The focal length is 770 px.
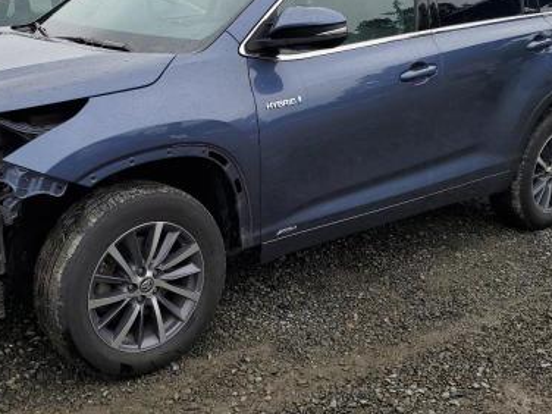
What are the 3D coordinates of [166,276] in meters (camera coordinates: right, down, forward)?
(-0.46, 0.30, 3.28)

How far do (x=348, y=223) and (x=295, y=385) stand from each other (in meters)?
0.94

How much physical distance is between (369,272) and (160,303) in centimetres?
155

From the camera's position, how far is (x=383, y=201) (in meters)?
4.09

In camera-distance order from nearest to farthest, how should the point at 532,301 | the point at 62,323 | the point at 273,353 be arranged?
the point at 62,323, the point at 273,353, the point at 532,301

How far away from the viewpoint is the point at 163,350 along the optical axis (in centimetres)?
334

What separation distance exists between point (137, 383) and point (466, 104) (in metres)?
2.35

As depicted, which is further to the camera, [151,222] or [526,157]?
[526,157]

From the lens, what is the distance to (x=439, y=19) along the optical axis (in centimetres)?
423

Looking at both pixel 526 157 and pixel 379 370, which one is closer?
pixel 379 370

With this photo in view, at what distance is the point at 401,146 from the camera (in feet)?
13.3

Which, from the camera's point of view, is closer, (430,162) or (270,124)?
(270,124)

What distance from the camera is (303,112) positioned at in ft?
11.6

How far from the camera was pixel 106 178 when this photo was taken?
3087mm

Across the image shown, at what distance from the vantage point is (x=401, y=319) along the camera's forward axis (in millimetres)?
3987

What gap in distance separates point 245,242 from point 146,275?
0.55 meters

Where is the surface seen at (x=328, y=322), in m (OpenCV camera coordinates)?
(0.25, 0.57, 3.92)

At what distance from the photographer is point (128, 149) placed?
9.89 ft

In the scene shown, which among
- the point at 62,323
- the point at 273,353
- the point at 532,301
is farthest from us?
the point at 532,301

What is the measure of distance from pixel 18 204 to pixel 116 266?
0.50 metres

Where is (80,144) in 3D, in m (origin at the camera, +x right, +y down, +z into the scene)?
(-0.75, -0.24, 2.90)

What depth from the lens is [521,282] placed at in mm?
4503

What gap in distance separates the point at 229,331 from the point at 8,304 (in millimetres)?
1149
